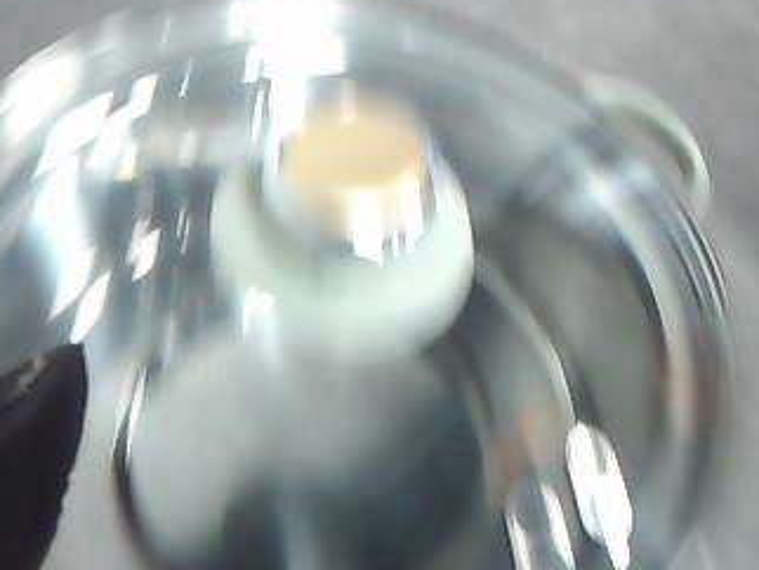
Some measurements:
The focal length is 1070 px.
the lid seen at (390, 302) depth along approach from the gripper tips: 14.0 cm
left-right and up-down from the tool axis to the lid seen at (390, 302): 1.6 cm to the left; 6.6 cm down
